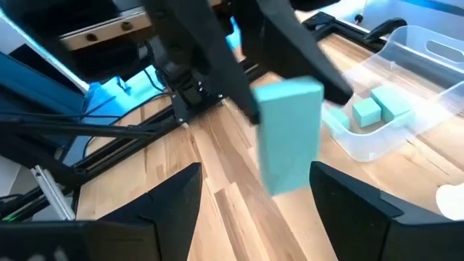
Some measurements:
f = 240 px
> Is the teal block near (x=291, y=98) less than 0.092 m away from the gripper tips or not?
yes
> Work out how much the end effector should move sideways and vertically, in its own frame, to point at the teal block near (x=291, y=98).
0.015 m to the right, then 0.032 m up
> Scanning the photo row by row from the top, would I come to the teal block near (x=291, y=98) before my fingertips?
yes
